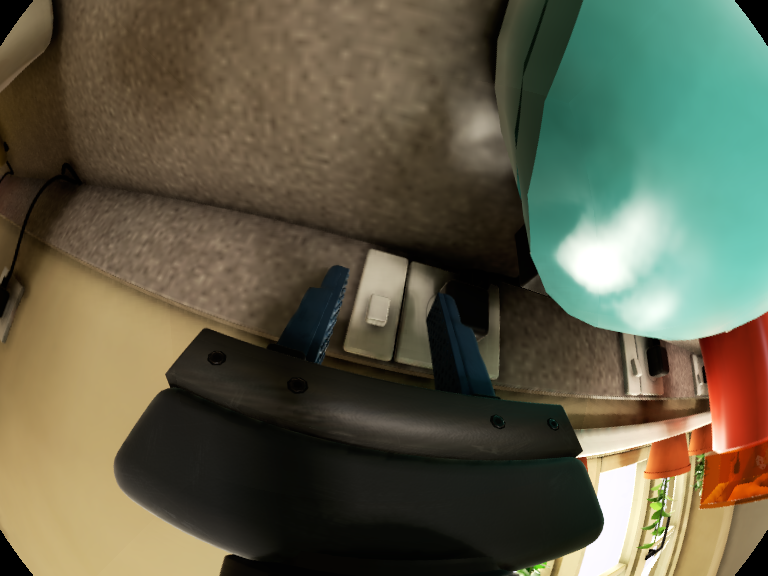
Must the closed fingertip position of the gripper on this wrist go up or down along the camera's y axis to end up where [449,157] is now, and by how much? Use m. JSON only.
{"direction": "up", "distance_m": 0.082}

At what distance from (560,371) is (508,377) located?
0.065m

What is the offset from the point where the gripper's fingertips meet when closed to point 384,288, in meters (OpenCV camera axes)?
(-0.003, -0.004, 0.051)

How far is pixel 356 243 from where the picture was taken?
0.750 feet

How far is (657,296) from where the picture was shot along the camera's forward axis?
5.6 centimetres

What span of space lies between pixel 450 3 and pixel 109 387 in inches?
13.47

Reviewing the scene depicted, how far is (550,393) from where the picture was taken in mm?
208

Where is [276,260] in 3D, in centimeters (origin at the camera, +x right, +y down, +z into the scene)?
(-8.6, -2.2, 20.6)

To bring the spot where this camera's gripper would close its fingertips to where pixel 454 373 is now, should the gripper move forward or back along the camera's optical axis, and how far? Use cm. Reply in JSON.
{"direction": "back", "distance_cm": 5.6}

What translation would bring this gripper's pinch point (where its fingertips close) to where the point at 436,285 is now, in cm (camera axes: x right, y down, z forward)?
(3.9, -0.6, 6.2)

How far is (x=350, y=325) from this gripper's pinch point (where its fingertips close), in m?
0.048

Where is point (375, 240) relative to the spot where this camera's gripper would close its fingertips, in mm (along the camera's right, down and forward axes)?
(-10, -44, 77)

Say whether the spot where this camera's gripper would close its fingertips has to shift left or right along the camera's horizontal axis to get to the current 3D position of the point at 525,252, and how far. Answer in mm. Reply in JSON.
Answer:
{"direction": "right", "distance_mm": 80}

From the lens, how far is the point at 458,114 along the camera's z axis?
12.2 centimetres

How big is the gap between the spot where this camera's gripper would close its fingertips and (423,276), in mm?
71

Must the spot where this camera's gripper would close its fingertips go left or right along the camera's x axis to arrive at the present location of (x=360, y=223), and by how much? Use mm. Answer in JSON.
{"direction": "left", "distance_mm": 22}

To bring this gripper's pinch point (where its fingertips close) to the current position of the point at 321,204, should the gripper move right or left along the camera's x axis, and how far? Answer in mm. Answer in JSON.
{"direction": "left", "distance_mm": 52}

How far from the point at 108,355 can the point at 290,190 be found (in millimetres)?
222

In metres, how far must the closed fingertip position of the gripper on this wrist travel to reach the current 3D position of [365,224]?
0.084

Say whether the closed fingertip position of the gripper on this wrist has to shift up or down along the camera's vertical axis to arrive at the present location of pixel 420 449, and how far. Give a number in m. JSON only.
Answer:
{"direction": "down", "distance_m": 0.029}
